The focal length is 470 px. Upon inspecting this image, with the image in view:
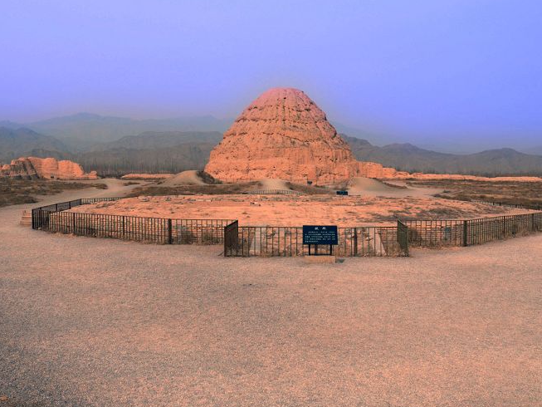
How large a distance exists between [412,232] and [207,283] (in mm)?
9800

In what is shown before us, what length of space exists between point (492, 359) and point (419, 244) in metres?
10.7

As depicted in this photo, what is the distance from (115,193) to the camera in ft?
162

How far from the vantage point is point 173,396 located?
558cm

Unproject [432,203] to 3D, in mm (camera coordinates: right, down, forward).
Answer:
(10089, -31, 29432)

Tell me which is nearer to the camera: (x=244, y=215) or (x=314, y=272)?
(x=314, y=272)

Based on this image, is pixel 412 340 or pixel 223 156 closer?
pixel 412 340

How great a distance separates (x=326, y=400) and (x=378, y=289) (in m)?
5.63

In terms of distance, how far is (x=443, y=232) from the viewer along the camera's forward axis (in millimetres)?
18897

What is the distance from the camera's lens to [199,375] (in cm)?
617

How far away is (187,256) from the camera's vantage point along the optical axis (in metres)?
14.9

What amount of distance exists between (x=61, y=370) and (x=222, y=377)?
2177mm

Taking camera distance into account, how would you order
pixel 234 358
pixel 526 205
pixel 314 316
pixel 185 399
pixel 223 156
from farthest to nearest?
pixel 223 156 > pixel 526 205 > pixel 314 316 > pixel 234 358 > pixel 185 399

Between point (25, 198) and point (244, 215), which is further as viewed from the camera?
point (25, 198)

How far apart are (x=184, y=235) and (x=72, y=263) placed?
4837 millimetres

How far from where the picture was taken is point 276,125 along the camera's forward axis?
70557 mm

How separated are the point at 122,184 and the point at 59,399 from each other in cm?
6946

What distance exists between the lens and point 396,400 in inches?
218

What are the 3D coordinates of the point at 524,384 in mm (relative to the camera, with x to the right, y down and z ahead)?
(3178, 2270, 5972)

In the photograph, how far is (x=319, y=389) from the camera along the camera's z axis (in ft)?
19.0

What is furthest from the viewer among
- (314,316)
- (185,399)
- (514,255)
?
(514,255)

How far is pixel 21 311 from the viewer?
29.4 feet

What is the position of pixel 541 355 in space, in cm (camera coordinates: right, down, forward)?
(396, 222, 698)
